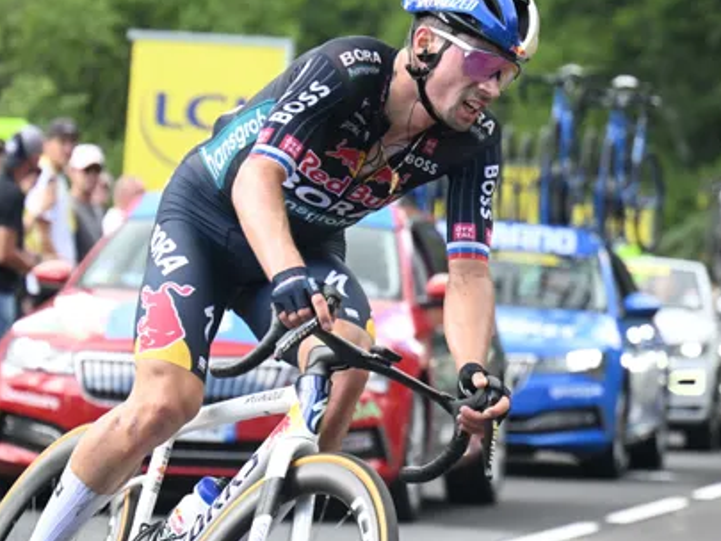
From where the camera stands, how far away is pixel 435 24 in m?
6.55

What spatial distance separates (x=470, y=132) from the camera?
677 centimetres

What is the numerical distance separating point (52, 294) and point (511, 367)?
16.3 feet

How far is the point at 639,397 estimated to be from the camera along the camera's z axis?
2082cm

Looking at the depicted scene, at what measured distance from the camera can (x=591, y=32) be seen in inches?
2703

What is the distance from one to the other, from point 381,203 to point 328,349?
0.73m

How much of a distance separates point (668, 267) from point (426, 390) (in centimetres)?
2181

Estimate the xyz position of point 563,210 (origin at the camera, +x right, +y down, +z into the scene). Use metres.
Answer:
(1.88, -0.55, 25.81)

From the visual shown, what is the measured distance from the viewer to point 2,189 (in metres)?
16.9

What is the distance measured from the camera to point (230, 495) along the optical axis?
6305 millimetres

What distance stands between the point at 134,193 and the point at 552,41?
49091 mm

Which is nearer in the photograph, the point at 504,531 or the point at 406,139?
the point at 406,139

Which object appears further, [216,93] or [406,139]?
[216,93]

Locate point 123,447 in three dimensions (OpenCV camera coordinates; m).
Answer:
(-0.57, 0.43, 6.69)

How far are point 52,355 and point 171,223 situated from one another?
6.74 m

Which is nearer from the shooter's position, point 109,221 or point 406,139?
point 406,139

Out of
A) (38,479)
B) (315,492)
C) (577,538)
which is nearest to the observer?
(315,492)

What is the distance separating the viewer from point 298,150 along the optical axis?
6.49m

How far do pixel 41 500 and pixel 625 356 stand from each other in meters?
12.8

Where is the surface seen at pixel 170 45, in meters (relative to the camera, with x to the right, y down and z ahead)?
(-1.96, -2.32, 28.61)

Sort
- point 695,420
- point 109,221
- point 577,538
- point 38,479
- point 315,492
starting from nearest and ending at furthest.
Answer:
1. point 315,492
2. point 38,479
3. point 577,538
4. point 109,221
5. point 695,420

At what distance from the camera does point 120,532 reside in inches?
271

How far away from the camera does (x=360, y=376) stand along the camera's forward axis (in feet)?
21.7
